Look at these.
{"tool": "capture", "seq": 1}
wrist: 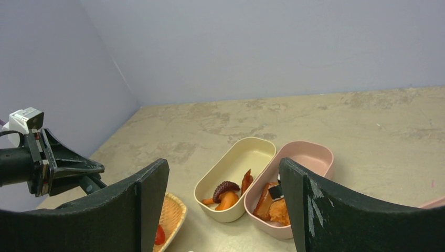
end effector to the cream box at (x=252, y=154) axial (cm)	23.1
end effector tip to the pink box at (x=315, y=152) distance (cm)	34.6
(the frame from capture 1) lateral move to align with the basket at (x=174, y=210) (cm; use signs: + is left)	+9.5
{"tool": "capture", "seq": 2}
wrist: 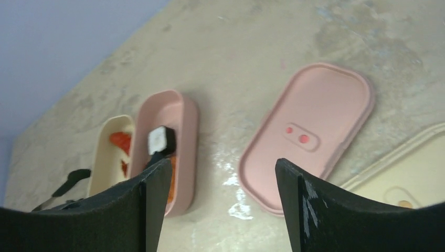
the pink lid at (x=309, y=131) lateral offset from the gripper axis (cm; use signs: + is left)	-9.8
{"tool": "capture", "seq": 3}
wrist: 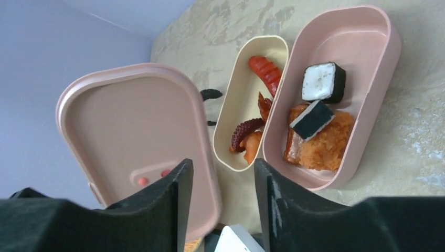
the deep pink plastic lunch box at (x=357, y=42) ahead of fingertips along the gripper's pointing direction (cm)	15.9
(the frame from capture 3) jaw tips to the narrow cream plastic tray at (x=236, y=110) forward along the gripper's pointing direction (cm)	19.1
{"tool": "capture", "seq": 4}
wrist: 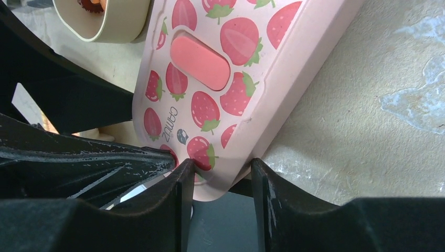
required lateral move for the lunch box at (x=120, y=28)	left
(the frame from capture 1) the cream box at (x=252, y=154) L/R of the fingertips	right
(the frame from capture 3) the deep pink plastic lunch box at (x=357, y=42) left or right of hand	right
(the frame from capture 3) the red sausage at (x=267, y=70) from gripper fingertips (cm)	20.2
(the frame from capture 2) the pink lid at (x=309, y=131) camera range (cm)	26.3
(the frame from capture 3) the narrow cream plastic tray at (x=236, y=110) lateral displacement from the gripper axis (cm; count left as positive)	-1.8
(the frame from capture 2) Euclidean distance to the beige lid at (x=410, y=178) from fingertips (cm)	17.9
